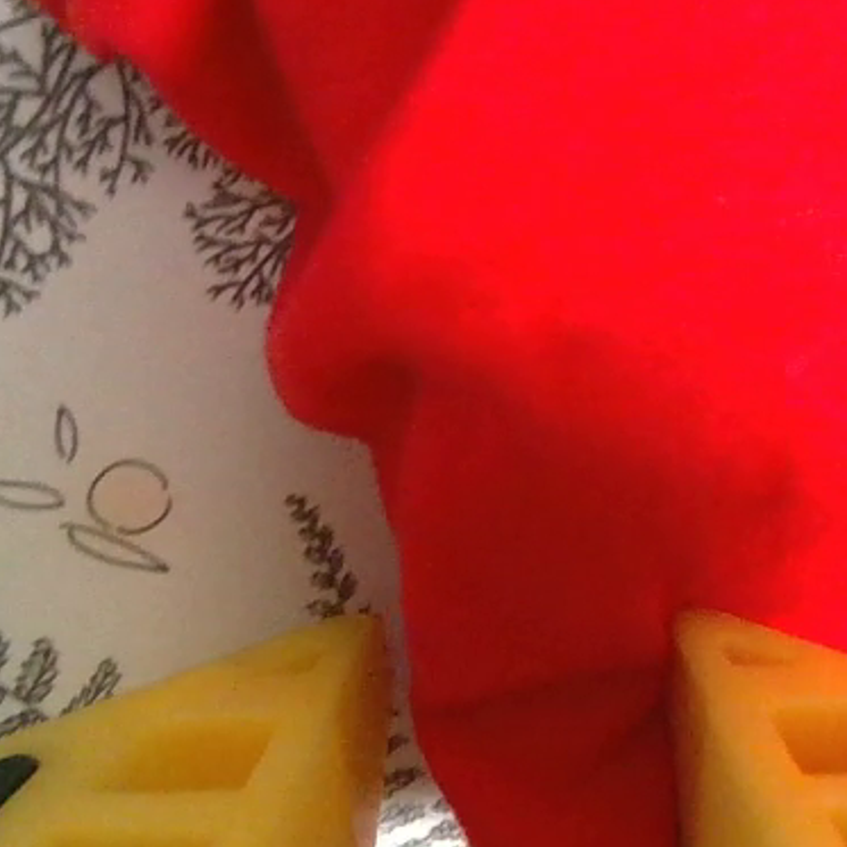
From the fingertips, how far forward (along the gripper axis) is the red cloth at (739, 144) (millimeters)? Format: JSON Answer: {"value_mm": 19}
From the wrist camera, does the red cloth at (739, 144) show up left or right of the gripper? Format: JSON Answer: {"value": "right"}
